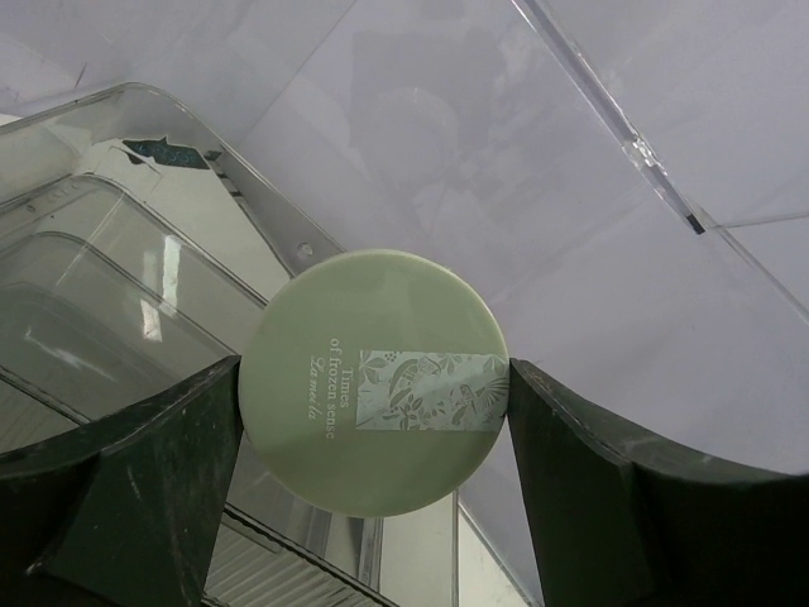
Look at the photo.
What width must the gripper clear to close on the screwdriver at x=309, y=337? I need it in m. not in frame
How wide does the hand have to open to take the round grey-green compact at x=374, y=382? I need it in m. 0.068 metres
